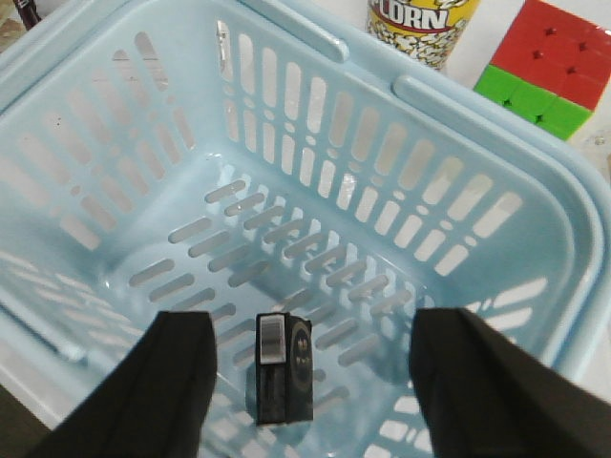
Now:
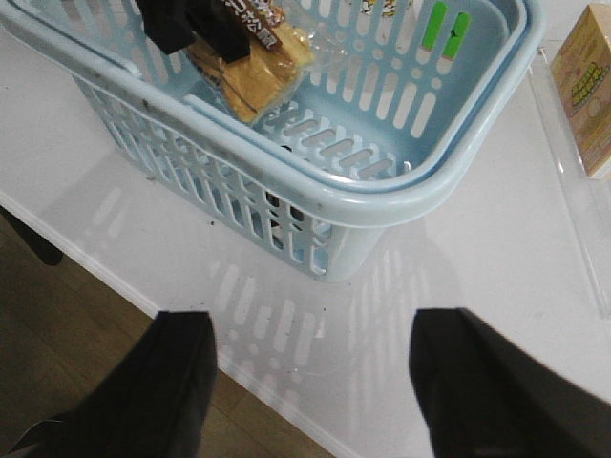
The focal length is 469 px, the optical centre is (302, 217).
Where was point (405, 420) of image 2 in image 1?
out of view
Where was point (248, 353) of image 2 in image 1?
out of view
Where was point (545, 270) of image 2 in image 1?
hidden
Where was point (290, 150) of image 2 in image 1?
[291, 278]
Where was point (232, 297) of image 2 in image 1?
out of view
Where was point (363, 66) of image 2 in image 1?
[381, 199]
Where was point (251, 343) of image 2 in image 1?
out of view
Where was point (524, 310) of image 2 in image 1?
out of view
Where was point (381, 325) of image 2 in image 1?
out of view
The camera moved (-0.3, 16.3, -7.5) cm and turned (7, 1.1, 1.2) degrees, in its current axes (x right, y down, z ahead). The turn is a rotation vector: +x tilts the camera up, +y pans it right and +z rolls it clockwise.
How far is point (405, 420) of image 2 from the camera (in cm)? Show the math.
In image 1: out of view, so can't triangulate
Depth: about 35.0 cm
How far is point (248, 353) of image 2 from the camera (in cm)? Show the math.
In image 1: out of view, so can't triangulate
Depth: about 36.8 cm
